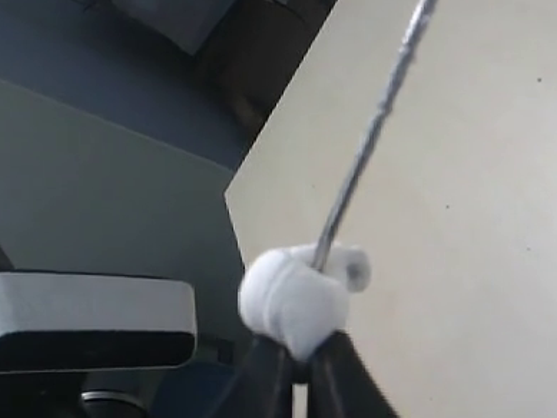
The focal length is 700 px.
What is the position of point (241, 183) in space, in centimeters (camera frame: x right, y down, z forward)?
(-4.7, -3.2, 89.4)

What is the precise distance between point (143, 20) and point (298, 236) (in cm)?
137.3

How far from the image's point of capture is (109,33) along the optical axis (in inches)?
82.47

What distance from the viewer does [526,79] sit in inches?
18.61

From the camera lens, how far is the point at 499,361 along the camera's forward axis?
402 mm

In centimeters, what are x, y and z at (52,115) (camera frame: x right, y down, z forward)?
(-48.5, -20.2, 153.9)

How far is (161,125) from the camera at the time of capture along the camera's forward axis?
66.43 inches

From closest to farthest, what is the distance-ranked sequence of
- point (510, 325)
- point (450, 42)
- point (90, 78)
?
1. point (510, 325)
2. point (450, 42)
3. point (90, 78)

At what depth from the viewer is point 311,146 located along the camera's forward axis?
74.2 cm

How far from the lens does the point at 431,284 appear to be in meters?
0.481

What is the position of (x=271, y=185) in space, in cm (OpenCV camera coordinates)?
(-0.8, -2.7, 80.2)

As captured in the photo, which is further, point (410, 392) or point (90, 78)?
point (90, 78)

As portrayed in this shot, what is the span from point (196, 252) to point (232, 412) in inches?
66.10

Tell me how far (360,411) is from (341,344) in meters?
0.021

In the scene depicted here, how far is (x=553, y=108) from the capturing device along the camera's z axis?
0.438m

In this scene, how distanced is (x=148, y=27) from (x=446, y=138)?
1558 mm

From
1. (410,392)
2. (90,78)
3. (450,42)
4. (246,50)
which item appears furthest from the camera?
(246,50)

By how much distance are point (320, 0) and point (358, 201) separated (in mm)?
1204

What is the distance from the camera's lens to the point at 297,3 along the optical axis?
1.762 meters

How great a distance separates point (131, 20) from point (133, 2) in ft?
0.400

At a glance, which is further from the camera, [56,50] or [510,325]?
[56,50]

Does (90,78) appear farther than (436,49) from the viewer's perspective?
Yes

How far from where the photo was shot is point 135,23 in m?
2.021
